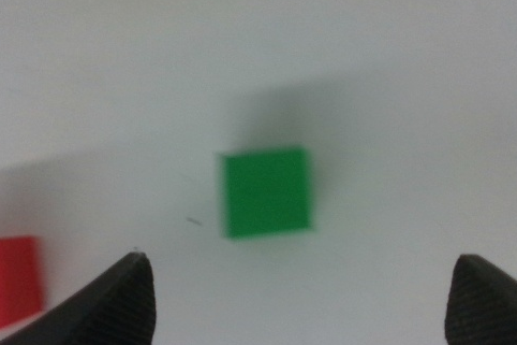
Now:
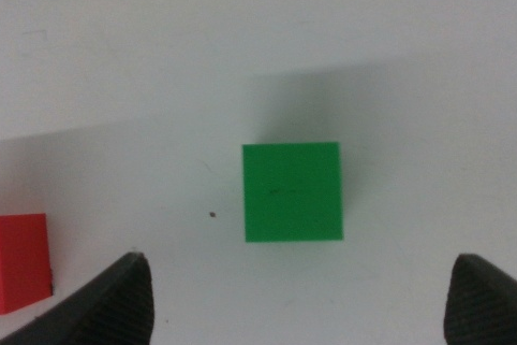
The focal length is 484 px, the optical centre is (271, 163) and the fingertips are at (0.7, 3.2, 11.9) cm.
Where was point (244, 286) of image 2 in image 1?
[226, 282]
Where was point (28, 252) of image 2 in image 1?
[19, 270]
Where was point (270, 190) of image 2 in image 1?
[245, 194]
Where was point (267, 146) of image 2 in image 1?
[242, 156]
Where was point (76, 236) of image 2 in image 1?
[64, 253]
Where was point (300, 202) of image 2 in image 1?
[273, 202]
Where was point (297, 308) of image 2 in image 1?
[277, 298]
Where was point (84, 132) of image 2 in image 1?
[70, 157]
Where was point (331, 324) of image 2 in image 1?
[310, 309]
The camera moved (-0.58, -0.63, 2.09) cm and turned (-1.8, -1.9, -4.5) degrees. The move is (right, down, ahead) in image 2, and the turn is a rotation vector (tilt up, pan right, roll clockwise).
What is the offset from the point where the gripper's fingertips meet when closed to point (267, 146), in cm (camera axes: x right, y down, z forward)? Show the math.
Match in image 1: (242, 156)
Lens distortion: small
With the camera's turn undone = (242, 156) rotated by (1.8, 1.9, 4.5) degrees = (259, 139)
Parallax in x = 259 - 267 = -8 px, too small to triangulate
Depth by eye ≈ 24.6 cm
Right of the camera = (x - centre x) × depth / focal length = (267 - 271) × 24.6 / 484 = -0.2 cm
Down from the camera = (y - centre y) × depth / focal length = (146 - 163) × 24.6 / 484 = -0.9 cm
Offset = (right, down, depth) - fingertips = (-0.2, -0.9, 24.6) - (0.7, 3.2, 11.9) = (-0.9, -4.1, 12.7) cm
Is that point where the fingertips would close? no
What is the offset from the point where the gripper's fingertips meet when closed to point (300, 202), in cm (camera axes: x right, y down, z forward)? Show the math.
Match in image 1: (273, 202)
Lens distortion: small
With the camera's turn undone = (273, 202) rotated by (1.8, 1.9, 4.5) degrees = (287, 187)
Parallax in y = 187 - 202 = -15 px
Pixels from centre = 187 - 163 = 24 px
Depth = (focal length × move down - pixels from centre × move ahead) / parallax = (484 × (-0.63) - 24 × 2.09) / (-15) = (-304.92 - 50.16) / (-15) = -355.08 / (-15) = 23.7 cm
Right of the camera = (x - centre x) × depth / focal length = (300 - 271) × 23.7 / 484 = 1.4 cm
Down from the camera = (y - centre y) × depth / focal length = (202 - 163) × 23.7 / 484 = 1.9 cm
Offset = (right, down, depth) - fingertips = (1.4, 1.9, 23.7) - (0.7, 3.2, 11.9) = (0.7, -1.3, 11.8) cm
Is that point where the fingertips would close? no
